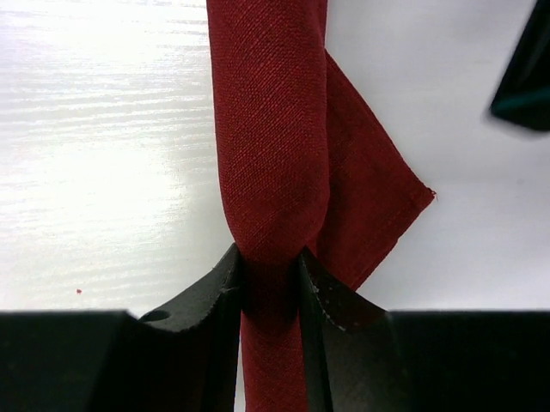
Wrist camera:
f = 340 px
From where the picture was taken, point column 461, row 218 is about 17.3cm away.
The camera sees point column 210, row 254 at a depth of 15.7cm.
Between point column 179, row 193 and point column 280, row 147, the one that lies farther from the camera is point column 179, row 193.
